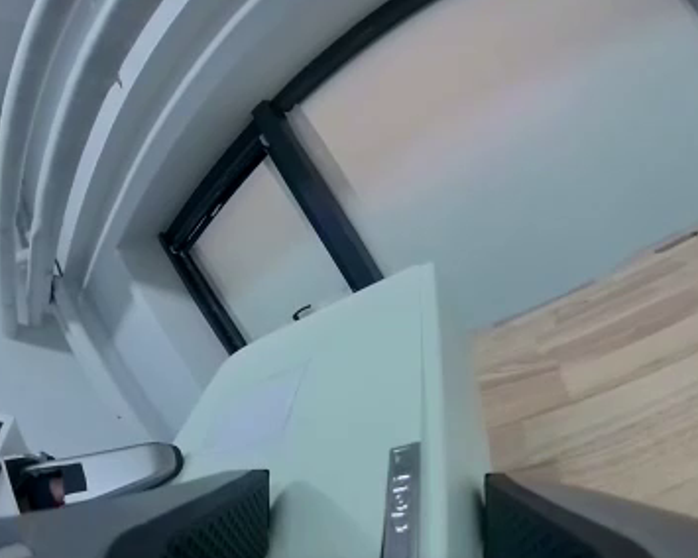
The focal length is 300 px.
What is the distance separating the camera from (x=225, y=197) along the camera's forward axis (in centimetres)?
126.8

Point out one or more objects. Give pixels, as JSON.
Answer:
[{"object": "folder", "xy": [350, 484]}]

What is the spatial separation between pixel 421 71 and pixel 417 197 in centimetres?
42.1

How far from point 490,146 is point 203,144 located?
1.012 metres

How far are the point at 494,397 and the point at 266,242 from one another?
44.02 inches

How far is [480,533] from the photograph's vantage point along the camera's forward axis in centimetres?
6.4

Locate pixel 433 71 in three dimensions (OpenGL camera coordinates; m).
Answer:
(0.255, 0.683, -0.876)

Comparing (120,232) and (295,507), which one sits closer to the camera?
(295,507)

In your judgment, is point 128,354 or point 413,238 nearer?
point 413,238

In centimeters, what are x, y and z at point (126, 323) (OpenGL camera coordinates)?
(-118.8, -19.2, -140.5)

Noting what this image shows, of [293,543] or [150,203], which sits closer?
[293,543]

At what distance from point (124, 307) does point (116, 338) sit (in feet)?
1.044

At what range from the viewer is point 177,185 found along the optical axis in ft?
3.951

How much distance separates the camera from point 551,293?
0.868m

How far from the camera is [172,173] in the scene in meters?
1.116

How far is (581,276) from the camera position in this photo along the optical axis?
81.5 centimetres

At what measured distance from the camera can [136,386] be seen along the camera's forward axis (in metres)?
1.522

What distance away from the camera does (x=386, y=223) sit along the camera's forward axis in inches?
41.85
